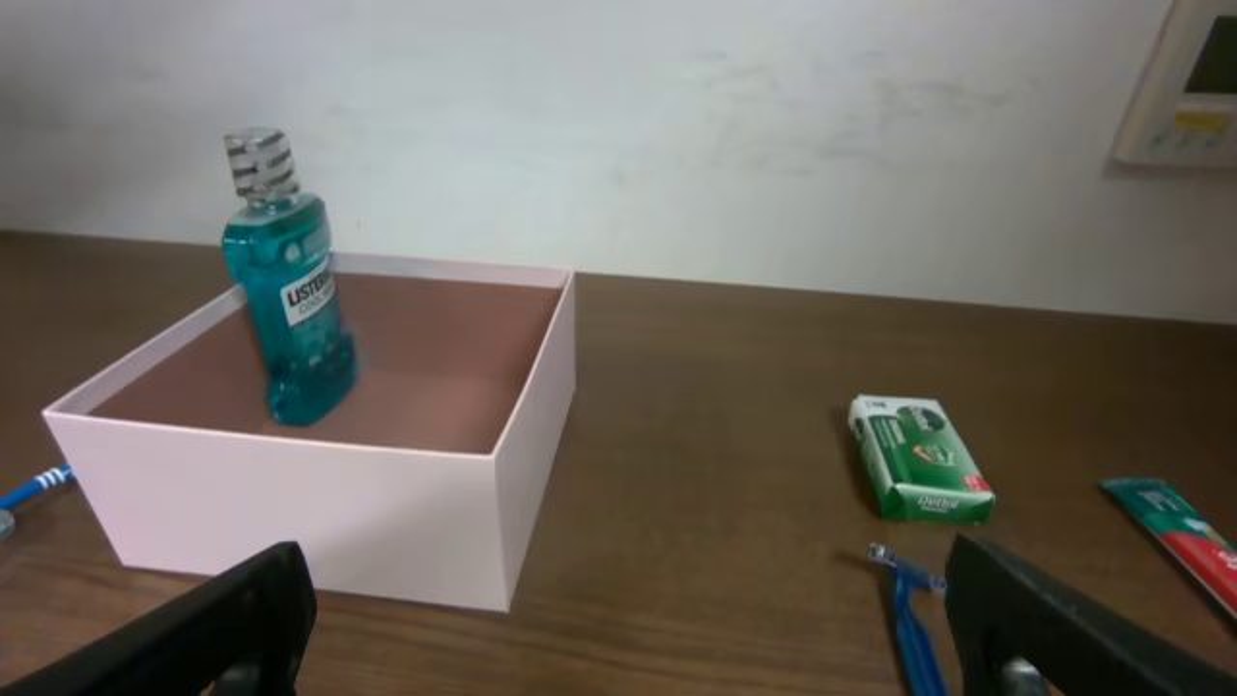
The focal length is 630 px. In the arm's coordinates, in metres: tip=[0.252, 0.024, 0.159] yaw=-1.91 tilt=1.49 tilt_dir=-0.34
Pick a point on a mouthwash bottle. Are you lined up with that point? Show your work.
Mouthwash bottle: pixel (292, 290)
Spot straight below the gripper: below the image
Error right in the image ~ -0.181 m
Error up in the image ~ 0.255 m
Image right, in the arm's axes = (cos(yaw), sin(yaw)) = (cos(-1.91), sin(-1.91)) = (-0.333, -0.943)
Image up, in the arm's axes = (-sin(yaw), cos(yaw)) = (0.943, -0.333)
Move = error right * image right + error up * image up = -0.181 * (-0.333, -0.943) + 0.255 * (0.943, -0.333) = (0.301, 0.086) m
Goal = tip + move = (0.252, 0.024) + (0.301, 0.086) = (0.553, 0.110) m
Length of the move = sqrt(0.301**2 + 0.086**2) = 0.313 m
Lined up (within 0.02 m)? 0.313 >= 0.02, so no
